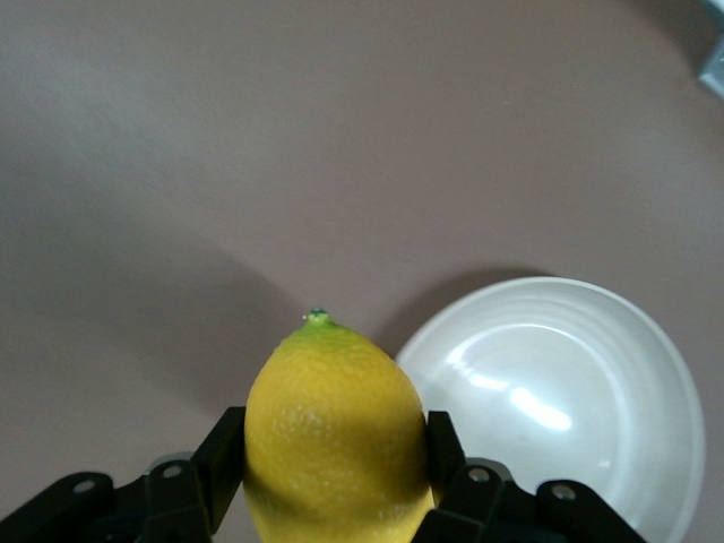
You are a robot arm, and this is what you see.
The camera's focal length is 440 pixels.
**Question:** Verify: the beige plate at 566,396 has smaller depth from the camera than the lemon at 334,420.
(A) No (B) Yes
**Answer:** (A) No

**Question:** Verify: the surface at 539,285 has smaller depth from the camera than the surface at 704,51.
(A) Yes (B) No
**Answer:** (A) Yes

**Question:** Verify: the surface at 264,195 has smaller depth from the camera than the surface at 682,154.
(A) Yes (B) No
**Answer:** (A) Yes

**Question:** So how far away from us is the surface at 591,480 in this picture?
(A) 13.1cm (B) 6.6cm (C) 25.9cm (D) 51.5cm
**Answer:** (C) 25.9cm

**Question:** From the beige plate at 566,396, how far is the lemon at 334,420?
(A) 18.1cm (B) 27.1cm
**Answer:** (A) 18.1cm

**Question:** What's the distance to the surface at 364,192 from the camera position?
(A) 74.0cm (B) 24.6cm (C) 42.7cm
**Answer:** (B) 24.6cm

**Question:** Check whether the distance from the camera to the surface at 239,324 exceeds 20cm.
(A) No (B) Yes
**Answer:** (B) Yes

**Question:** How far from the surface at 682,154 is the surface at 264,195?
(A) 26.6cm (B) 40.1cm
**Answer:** (A) 26.6cm

